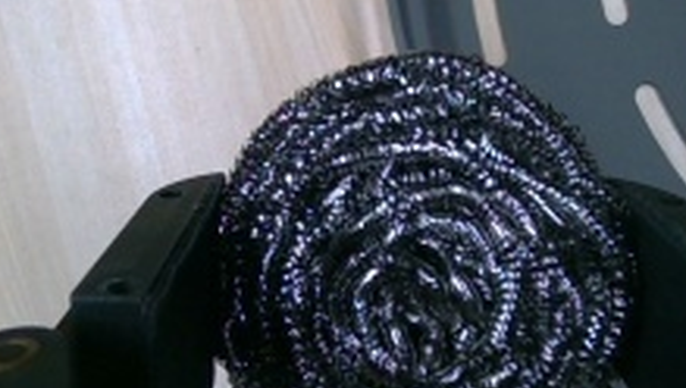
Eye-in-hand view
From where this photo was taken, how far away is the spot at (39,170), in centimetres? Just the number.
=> 23.5
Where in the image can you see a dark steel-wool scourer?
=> (427,292)
